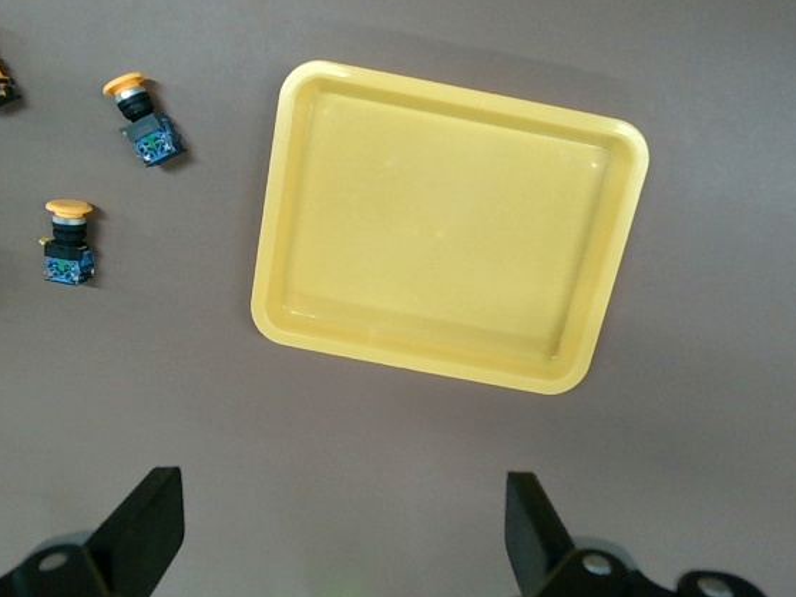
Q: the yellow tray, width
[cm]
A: 33.8
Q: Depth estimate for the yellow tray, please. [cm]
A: 53.8
